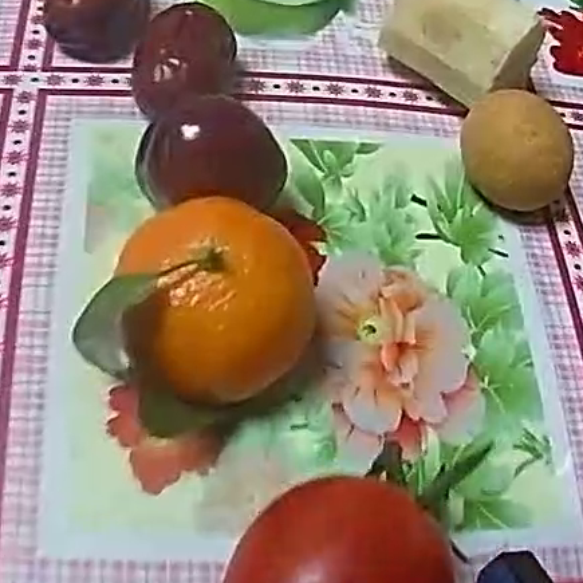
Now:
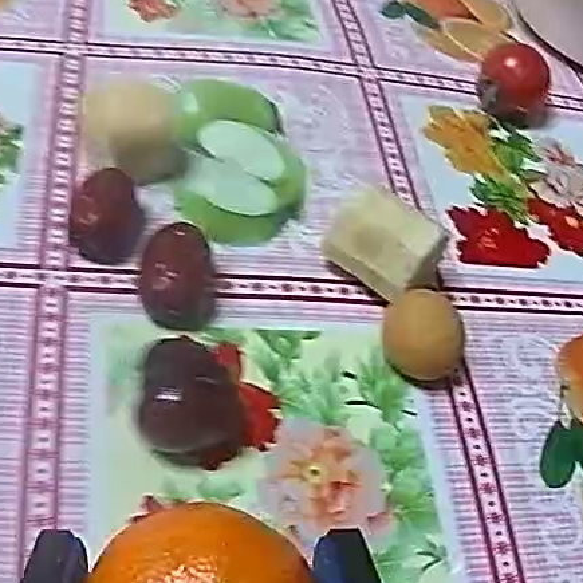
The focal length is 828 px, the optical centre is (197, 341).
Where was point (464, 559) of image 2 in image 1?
[573, 456]
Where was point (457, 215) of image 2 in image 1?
[549, 17]
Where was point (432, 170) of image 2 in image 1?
out of view
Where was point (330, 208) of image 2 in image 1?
out of view
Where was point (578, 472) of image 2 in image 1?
out of view
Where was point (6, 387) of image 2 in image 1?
out of view
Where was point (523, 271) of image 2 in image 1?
out of view
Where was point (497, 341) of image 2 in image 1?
out of view
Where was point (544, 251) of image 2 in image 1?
out of view
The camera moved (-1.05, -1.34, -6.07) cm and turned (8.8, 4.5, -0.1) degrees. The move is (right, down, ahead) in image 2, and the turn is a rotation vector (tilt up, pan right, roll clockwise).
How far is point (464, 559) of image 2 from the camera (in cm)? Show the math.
Match in image 1: (573, 456)
Lens distortion: too large to triangulate
Depth by eye ≈ 20.8 cm
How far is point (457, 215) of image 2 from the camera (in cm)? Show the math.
Match in image 1: (549, 17)
Lens distortion: too large to triangulate
Depth by eye ≈ 29.1 cm
